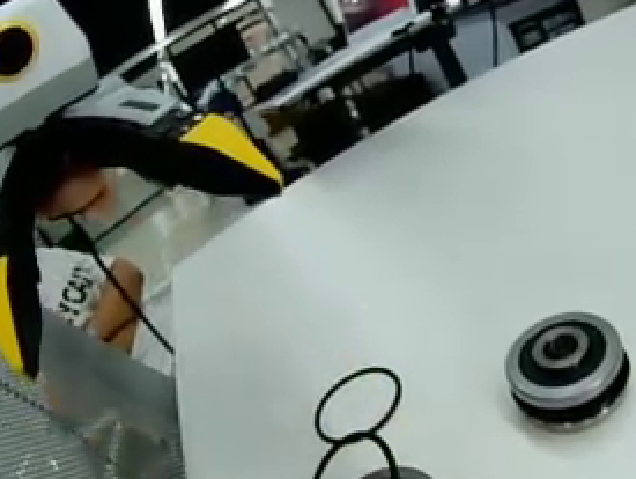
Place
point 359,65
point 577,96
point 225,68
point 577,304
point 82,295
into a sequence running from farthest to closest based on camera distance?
point 225,68, point 82,295, point 359,65, point 577,96, point 577,304

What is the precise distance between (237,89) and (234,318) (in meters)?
4.093

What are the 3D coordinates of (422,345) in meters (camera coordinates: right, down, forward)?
(0.048, 0.050, 0.221)

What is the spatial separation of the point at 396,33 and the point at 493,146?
0.330 metres

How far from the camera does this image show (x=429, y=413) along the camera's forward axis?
183 millimetres

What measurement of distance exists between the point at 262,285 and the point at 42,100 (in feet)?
0.750

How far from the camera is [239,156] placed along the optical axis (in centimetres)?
19.0

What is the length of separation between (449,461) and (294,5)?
558.4 cm

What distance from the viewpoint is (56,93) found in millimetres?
215

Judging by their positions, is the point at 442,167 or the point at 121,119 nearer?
the point at 121,119

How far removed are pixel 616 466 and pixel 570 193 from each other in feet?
0.627

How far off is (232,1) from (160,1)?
2.985 ft

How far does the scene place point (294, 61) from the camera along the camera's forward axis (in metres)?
4.526

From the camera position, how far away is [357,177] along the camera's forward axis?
517 millimetres

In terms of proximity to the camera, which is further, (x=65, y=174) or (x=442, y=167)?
(x=442, y=167)

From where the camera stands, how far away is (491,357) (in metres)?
0.190

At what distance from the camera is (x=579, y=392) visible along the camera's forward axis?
0.428 ft

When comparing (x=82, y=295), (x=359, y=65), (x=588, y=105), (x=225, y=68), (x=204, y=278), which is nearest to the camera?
(x=588, y=105)

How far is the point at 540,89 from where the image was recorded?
19.24 inches

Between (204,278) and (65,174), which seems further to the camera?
(204,278)

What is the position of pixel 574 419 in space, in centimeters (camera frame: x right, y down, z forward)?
(8.1, 5.7, 13.3)

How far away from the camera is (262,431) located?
0.228 metres

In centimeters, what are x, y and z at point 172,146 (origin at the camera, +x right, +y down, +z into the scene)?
(-6.4, -4.1, 20.5)
